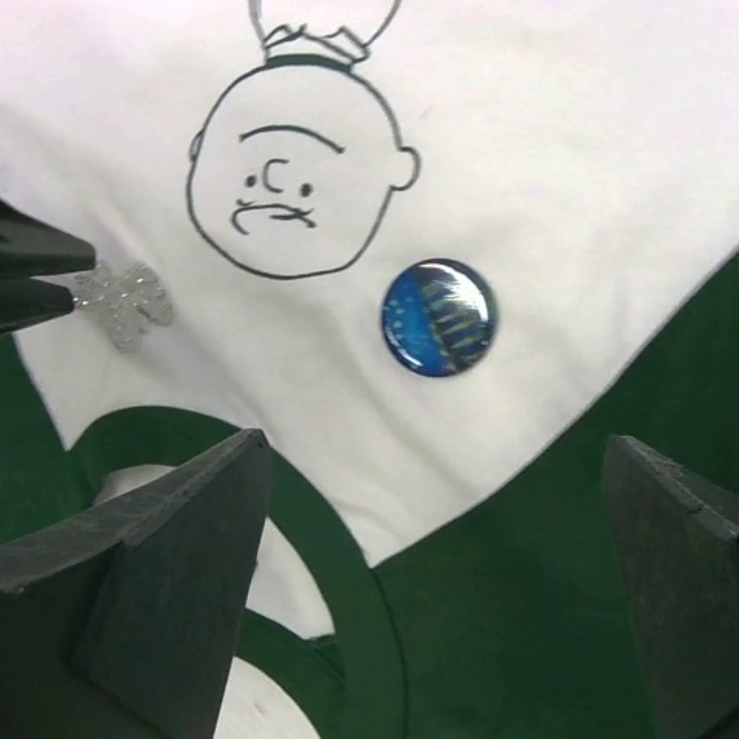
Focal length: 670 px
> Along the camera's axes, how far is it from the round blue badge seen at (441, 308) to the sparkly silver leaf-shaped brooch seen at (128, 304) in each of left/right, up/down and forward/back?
left: 138mm, then up: 6mm, then forward: 47mm
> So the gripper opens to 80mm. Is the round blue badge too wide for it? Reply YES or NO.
NO
